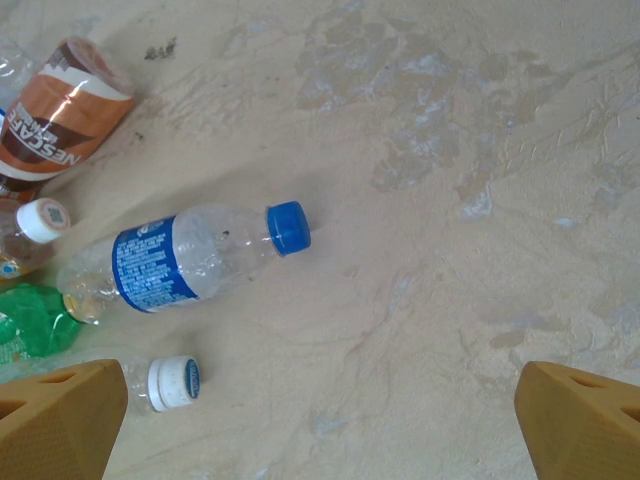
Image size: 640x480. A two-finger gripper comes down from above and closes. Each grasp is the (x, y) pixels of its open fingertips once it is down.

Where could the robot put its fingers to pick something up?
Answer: [[181, 207], [199, 320]]

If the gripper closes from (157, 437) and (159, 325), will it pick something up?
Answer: Yes

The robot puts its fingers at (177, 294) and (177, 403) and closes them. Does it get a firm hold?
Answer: No

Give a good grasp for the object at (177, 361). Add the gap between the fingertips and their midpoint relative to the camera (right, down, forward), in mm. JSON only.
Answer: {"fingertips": [[174, 339], [183, 421]], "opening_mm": 53, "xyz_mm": [-92, 94, 260]}

